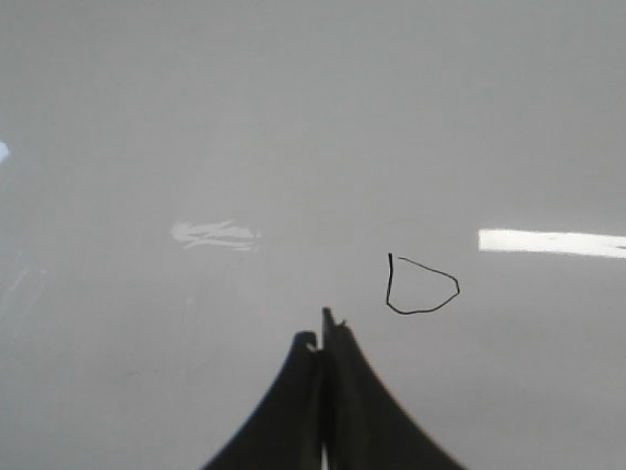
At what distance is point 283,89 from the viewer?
44.9 centimetres

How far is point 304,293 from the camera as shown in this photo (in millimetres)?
419

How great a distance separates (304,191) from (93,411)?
27.1 cm

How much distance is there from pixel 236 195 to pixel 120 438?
231mm

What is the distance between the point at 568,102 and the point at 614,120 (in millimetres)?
32

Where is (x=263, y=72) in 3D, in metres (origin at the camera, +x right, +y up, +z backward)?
(-0.042, 0.139, -0.458)

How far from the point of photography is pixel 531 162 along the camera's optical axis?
0.374 metres

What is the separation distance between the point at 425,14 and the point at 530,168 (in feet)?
0.489

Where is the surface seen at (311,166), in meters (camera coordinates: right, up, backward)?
(-0.001, 0.055, -0.429)

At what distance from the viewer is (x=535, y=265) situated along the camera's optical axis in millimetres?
365

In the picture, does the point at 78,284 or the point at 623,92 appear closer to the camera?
the point at 623,92

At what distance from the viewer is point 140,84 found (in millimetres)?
498

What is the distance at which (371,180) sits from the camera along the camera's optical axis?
41.1 centimetres

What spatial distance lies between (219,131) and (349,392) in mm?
403

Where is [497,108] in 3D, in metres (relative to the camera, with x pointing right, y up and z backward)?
(0.134, 0.091, -0.389)

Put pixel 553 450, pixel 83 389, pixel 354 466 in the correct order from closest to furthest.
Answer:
pixel 354 466
pixel 553 450
pixel 83 389

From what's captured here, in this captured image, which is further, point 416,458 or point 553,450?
point 553,450

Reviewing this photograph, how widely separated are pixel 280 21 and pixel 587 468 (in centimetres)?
40.4

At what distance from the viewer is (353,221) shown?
41.2 centimetres

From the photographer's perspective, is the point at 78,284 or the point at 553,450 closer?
the point at 553,450

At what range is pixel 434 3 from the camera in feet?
1.379

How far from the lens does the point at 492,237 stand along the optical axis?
376 mm

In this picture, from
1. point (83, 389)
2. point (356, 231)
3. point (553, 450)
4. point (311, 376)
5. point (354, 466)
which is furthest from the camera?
point (83, 389)
